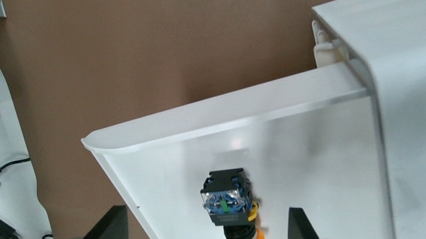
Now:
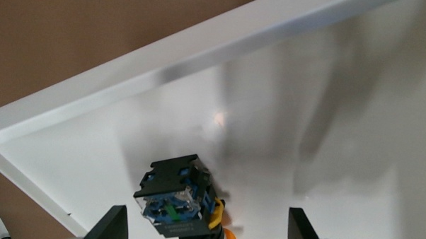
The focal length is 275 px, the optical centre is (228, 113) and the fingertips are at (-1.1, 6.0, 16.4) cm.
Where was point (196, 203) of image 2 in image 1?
[242, 200]
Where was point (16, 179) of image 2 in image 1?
[114, 181]
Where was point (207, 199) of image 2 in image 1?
[247, 200]
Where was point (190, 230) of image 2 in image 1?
[235, 220]
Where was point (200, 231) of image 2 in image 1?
[242, 222]
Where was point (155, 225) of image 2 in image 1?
[210, 215]
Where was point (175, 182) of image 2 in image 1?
[229, 184]
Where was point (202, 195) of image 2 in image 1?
[245, 196]
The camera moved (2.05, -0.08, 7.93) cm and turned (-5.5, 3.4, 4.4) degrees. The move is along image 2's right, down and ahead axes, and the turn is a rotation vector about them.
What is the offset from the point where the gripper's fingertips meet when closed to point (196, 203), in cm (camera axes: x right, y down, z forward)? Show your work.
In image 1: (242, 200)
Lens distortion: small
Corrected for the turn = (242, 200) rotated by (5.5, -3.4, -4.4) degrees = (231, 171)
Shift in x = 231 - 196 = 35 px
Pixels from centre = 231 - 228 = 3 px
Depth = (focal length * move right - pixels from centre * move ahead) / shift = (275 * 2.05 - 3 * 7.93) / 35 = (563.75 - 23.79) / 35 = 539.96 / 35 = 15.4 cm
Right of the camera = (x - centre x) * depth / focal length = (196 - 228) * 15.4 / 275 = -1.8 cm
Down from the camera = (y - centre y) * depth / focal length = (203 - 113) * 15.4 / 275 = 5.0 cm
From the fingertips = (right, down, depth) - fingertips = (-1.8, 5.0, 15.4) - (-1.1, 6.0, 16.4) = (-0.7, -1.0, -1.0) cm
Is that point where the fingertips would close? yes
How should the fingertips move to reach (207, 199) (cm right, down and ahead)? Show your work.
In image 1: (247, 200)
Lens distortion: small
Corrected for the turn = (247, 200) rotated by (5.5, -3.4, -4.4) degrees = (236, 171)
Shift in x = 236 - 207 = 29 px
Pixels from centre = 236 - 228 = 8 px
Depth = (focal length * move right - pixels from centre * move ahead) / shift = (275 * 2.05 - 8 * 7.93) / 29 = (563.75 - 63.44) / 29 = 500.31 / 29 = 17.3 cm
Right of the camera = (x - centre x) * depth / focal length = (207 - 228) * 17.3 / 275 = -1.3 cm
Down from the camera = (y - centre y) * depth / focal length = (199 - 113) * 17.3 / 275 = 5.4 cm
From the fingertips = (right, down, depth) - fingertips = (-1.3, 5.4, 17.3) - (-1.1, 6.0, 16.4) = (-0.2, -0.6, 0.9) cm
Is that point where the fingertips would close? maybe
